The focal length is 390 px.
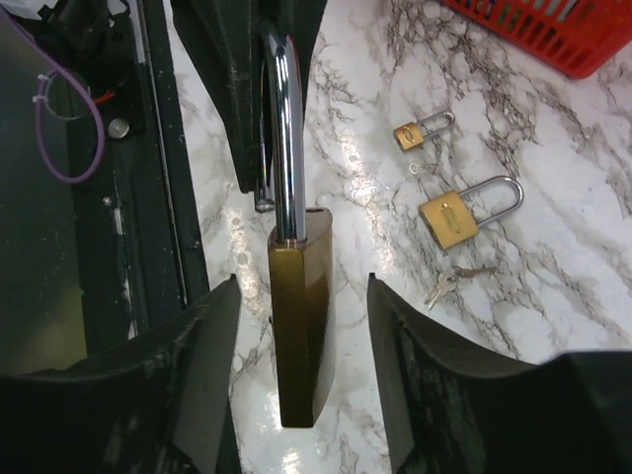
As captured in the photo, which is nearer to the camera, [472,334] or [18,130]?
[472,334]

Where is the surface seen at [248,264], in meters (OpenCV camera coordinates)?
(-0.083, 0.030, 0.461)

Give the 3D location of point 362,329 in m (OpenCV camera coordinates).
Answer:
(0.049, 0.100, 0.429)

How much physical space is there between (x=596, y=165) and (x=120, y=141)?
593 millimetres

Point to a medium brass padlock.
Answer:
(449, 217)

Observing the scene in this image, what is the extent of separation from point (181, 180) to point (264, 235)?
137 mm

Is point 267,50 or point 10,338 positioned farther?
point 10,338

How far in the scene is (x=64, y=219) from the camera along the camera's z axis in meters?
0.500

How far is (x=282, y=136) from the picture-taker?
0.324ft

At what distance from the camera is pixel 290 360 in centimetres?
10.2

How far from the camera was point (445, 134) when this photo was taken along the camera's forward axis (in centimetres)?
47.0

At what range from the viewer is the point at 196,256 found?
18.75 inches

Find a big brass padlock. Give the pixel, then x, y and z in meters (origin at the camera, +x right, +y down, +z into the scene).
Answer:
[301,326], at (-0.004, 0.022, 0.100)

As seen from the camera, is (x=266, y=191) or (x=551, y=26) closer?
(x=266, y=191)

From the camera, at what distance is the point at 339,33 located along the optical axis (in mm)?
520

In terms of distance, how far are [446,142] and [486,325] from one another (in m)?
0.217

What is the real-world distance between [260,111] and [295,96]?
2.1cm

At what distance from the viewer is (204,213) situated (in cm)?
48.2

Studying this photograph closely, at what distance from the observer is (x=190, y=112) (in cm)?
51.7
